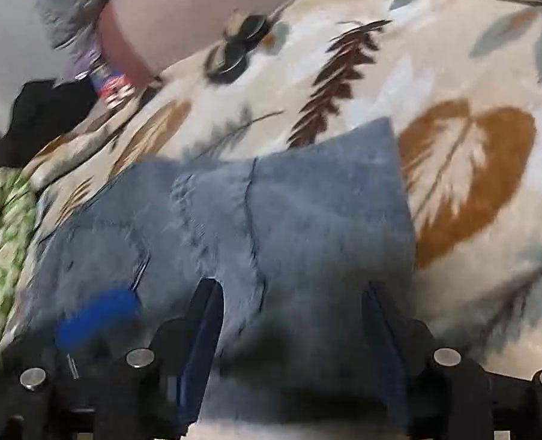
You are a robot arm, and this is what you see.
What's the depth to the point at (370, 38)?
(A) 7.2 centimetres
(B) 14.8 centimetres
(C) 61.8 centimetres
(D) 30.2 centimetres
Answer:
(D)
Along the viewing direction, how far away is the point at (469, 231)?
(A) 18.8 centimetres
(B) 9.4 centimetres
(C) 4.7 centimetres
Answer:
(A)
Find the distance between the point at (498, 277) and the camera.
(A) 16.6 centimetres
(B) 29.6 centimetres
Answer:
(A)
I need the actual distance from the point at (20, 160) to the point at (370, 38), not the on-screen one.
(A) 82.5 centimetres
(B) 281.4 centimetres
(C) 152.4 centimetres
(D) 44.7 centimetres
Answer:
(A)
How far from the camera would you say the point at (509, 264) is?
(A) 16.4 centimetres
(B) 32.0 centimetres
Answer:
(A)
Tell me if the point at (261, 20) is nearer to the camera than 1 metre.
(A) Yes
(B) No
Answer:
(A)
